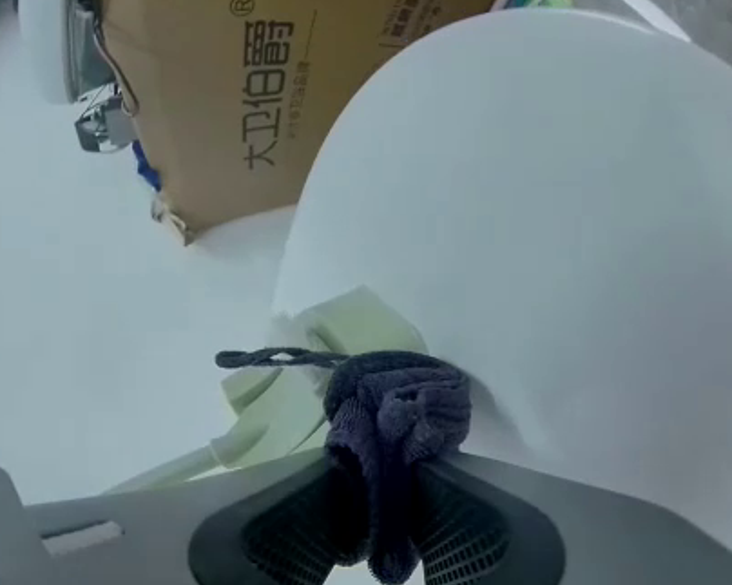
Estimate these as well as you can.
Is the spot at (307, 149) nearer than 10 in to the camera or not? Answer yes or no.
No.
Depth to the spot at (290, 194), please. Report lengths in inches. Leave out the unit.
30.5
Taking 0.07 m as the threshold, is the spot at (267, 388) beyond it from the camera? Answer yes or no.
Yes.
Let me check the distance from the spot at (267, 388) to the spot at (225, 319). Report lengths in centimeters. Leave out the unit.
61.3
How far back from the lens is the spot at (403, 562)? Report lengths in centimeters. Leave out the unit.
8.3
